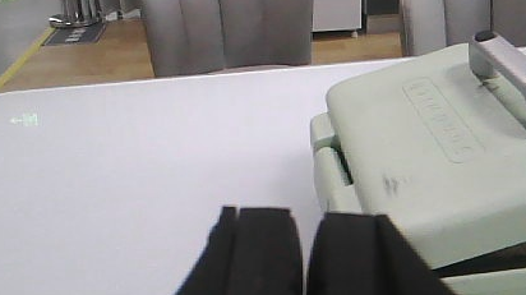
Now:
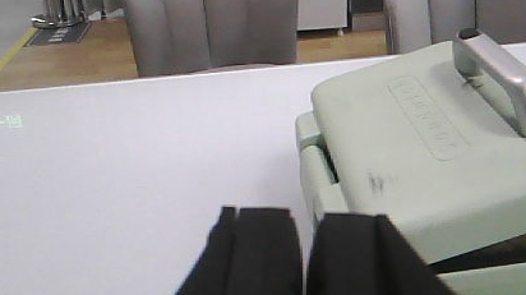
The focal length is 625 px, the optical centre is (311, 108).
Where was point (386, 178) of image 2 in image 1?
[400, 179]
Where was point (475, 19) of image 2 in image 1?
[491, 22]
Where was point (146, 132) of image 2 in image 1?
[161, 131]
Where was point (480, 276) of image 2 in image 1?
[494, 279]
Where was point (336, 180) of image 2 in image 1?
[350, 182]
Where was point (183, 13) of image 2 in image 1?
[198, 14]
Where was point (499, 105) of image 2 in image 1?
[515, 108]
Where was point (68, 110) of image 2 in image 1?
[85, 109]
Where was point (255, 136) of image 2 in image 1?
[270, 136]
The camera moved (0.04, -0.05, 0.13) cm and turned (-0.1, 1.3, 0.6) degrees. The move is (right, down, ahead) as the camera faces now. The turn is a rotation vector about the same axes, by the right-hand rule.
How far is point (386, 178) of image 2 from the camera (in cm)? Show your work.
Same point in image 1: (400, 179)
Lens distortion: small
Corrected for the turn = (400, 179) rotated by (0.1, -1.3, -0.6) degrees = (386, 177)
Shift in y = 177 − 178 = -1 px, too small to triangulate
Depth by eye ≈ 44.5 cm
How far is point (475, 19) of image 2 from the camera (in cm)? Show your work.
Same point in image 1: (491, 22)
Lens distortion: small
Corrected for the turn = (491, 22) rotated by (0.1, -1.3, -0.6) degrees = (475, 20)
Shift in y = 20 − 19 = 1 px, too small to triangulate
Depth by eye ≈ 147.1 cm
